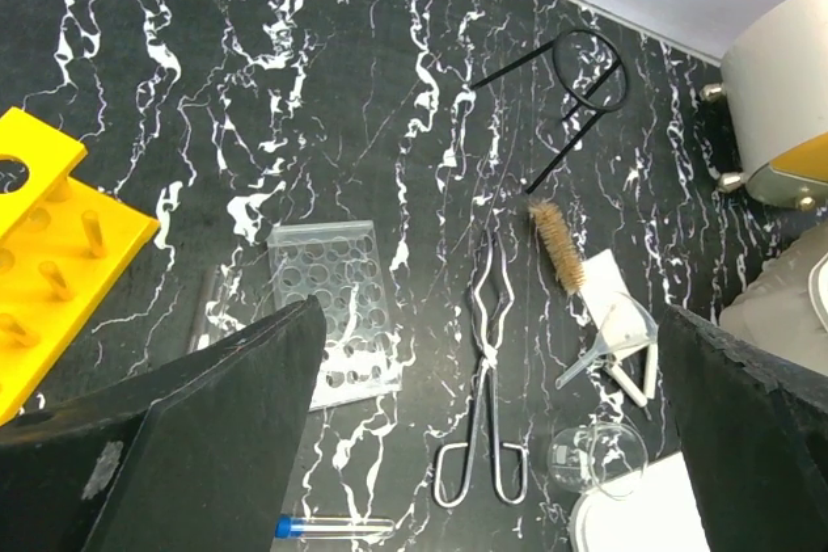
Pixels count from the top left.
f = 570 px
Question: If the robot kept only the right half of the image, would the yellow block located at (37,269) still be visible? Answer in JSON.
Answer: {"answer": "no"}

Question: If the gripper must move toward the yellow block located at (37,269), should it shift left or right in this view? Answer in JSON.
Answer: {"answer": "left"}

